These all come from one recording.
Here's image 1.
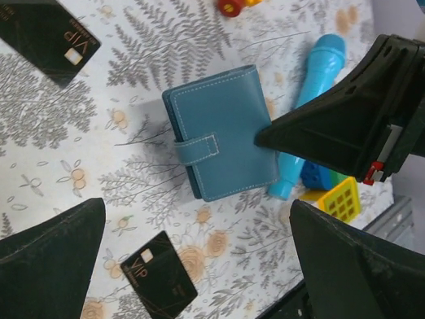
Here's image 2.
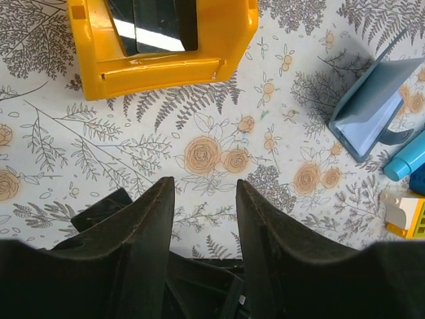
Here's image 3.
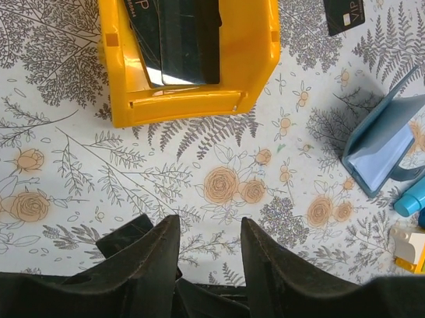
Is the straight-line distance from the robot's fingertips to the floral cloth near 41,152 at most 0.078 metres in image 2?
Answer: No
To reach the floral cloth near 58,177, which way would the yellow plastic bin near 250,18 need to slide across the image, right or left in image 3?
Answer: Left
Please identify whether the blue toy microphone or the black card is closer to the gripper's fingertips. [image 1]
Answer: The black card
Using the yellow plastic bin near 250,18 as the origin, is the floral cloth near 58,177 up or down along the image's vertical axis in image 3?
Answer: Down
